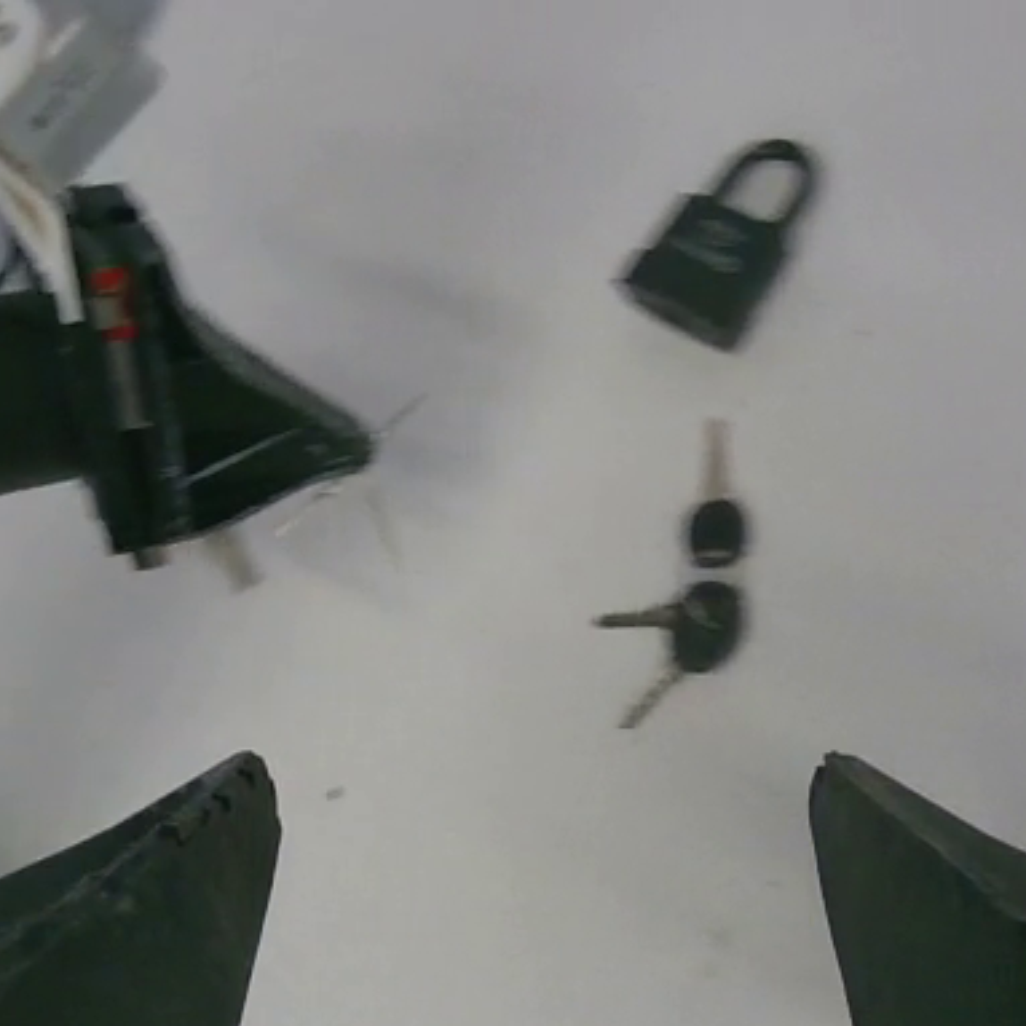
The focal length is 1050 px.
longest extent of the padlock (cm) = 9.4
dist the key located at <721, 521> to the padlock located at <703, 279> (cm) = 9.9
